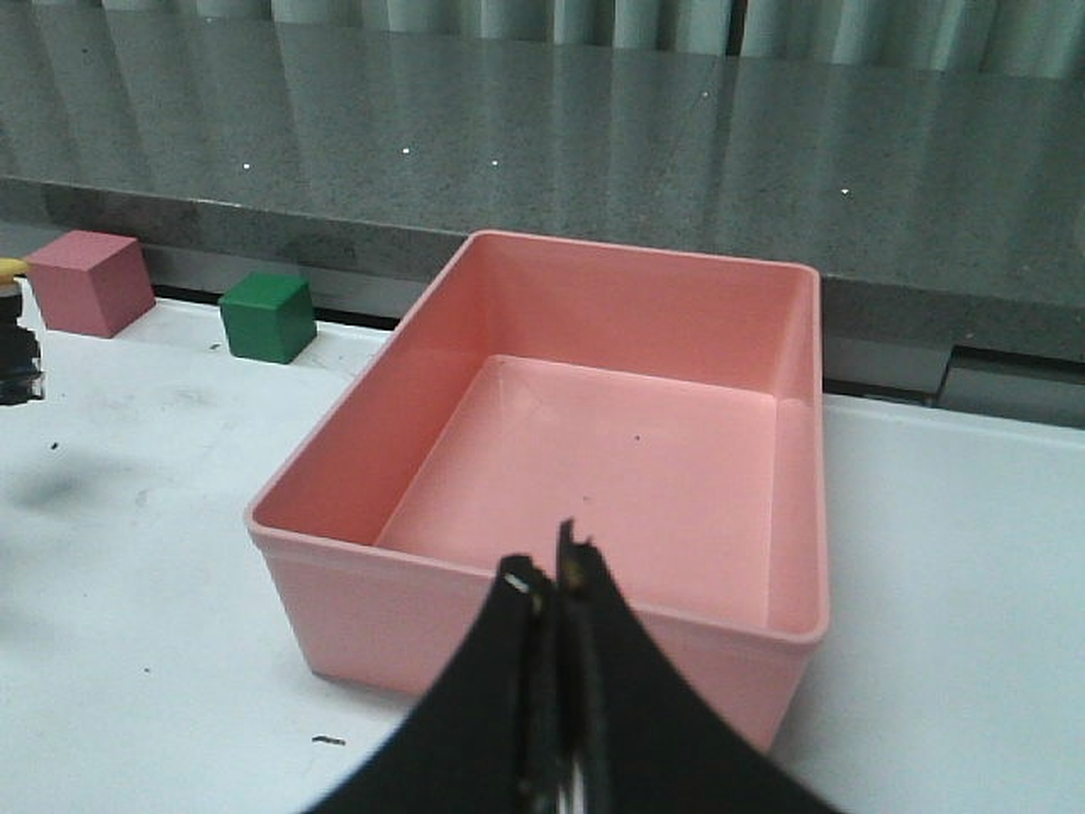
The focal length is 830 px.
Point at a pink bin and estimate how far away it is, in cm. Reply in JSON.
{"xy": [628, 390], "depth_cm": 60.7}
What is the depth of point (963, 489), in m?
0.525
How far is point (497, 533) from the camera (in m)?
0.486
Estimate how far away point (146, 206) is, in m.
0.672
